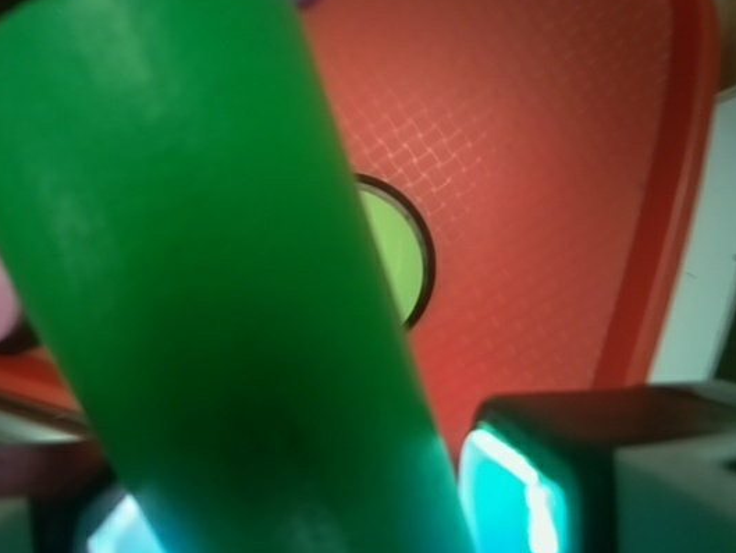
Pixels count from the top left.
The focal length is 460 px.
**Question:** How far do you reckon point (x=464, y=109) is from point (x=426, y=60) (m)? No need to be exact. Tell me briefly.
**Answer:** That's roughly 0.03 metres.

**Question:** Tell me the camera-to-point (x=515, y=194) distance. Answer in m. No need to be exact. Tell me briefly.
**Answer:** Point (x=515, y=194) sits about 0.22 metres away.

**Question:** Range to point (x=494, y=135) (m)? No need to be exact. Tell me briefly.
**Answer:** About 0.22 metres.

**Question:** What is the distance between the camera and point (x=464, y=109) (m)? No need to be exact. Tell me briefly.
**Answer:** It's about 0.22 metres away.

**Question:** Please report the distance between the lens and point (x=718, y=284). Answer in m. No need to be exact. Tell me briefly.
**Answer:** Point (x=718, y=284) sits about 0.23 metres away.

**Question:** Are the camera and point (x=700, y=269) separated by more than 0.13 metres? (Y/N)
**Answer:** Y.

